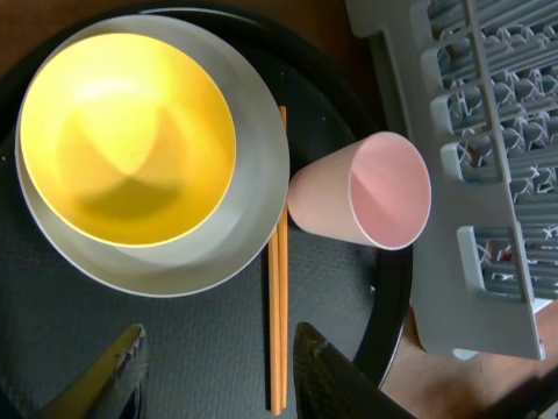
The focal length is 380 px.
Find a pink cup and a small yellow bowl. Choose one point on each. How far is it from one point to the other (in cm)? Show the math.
Pink cup: pixel (377, 210), depth ≈ 28.2 cm
Small yellow bowl: pixel (128, 137), depth ≈ 25.8 cm
Gap in the image plane ≈ 18.7 cm
Depth gap = 28.2 - 25.8 = 2.4 cm
Total distance = sqrt(gap in the image plane^2 + depth gap^2) = sqrt(18.7^2 + 2.4^2) = 18.9 cm
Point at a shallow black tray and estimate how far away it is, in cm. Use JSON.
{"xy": [30, 319], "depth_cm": 23.0}
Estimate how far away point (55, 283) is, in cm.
23.7
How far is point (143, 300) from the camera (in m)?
0.261
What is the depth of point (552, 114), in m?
0.481
